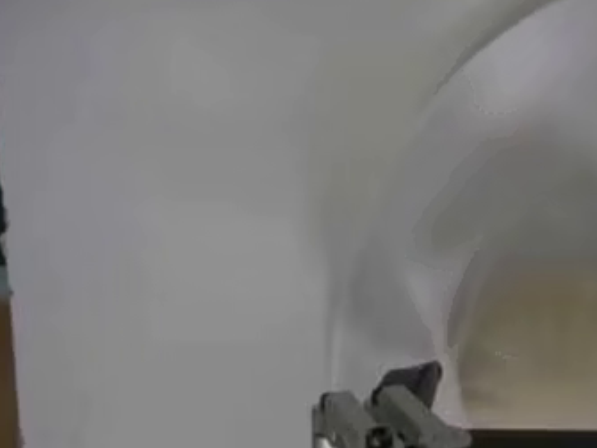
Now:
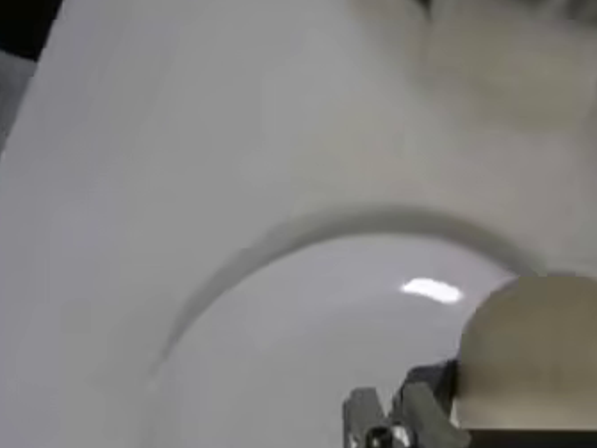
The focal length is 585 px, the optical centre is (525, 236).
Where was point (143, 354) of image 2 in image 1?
[303, 339]
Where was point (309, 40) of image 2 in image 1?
out of view
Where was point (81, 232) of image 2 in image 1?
[148, 197]
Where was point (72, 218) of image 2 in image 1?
[128, 181]
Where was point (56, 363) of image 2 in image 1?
[195, 392]
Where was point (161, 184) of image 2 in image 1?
[223, 85]
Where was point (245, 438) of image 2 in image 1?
[495, 409]
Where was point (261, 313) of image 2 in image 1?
[443, 211]
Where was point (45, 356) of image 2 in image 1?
[178, 386]
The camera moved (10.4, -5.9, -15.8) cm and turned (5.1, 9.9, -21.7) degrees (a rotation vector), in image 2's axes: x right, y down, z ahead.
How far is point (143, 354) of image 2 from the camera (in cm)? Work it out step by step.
Match in image 1: (303, 339)
Lens distortion: small
Without the rotation = (303, 339) rotated by (-5.1, -9.9, 21.7) degrees = (140, 284)
Shift in y = 284 - 354 = -70 px
Pixels from centre = 284 - 236 = 48 px
Depth = (focal length × move down - pixels from centre × move ahead) / shift = (585 × (-5.9) - 48 × (-15.8)) / (-70) = (-3451.5 - (-758.4)) / (-70) = -2693.1 / (-70) = 38.5 cm
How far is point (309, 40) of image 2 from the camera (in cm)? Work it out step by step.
Match in image 1: out of view, so can't triangulate
Depth ≈ 41.6 cm
